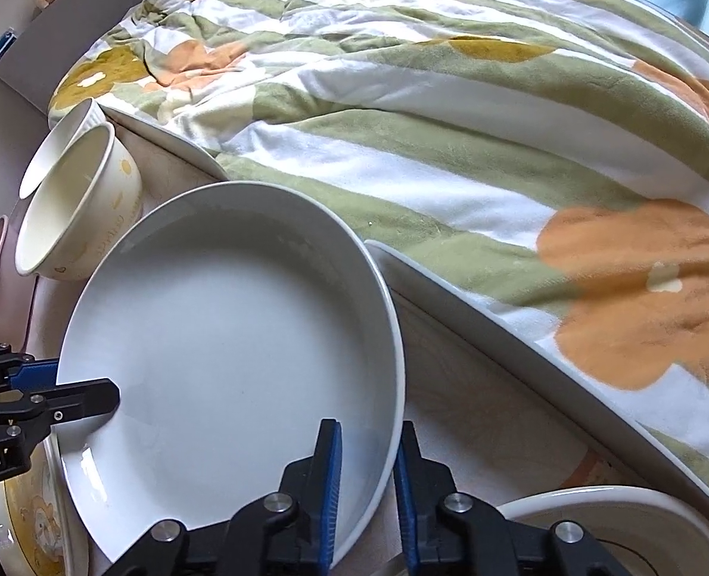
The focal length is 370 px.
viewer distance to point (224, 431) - 0.131 m.
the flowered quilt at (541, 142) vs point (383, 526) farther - The flowered quilt at (541, 142).
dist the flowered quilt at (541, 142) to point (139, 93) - 0.736 m.
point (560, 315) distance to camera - 0.288 m.
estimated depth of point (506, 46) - 0.331 m.
